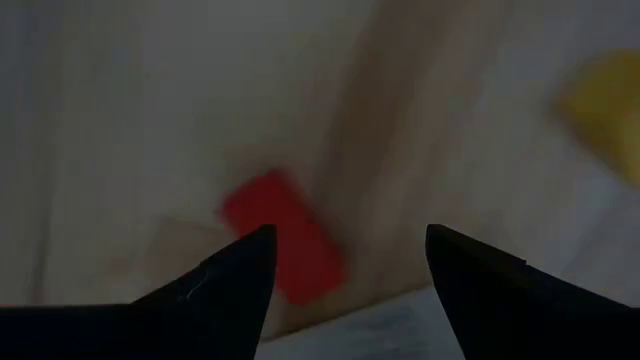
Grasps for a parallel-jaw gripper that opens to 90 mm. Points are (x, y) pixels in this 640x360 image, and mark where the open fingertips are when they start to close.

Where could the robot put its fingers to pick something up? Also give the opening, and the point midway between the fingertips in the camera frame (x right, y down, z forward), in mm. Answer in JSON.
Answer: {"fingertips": [[252, 255], [338, 208]], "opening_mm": 48, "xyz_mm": [-13, 24, 155]}

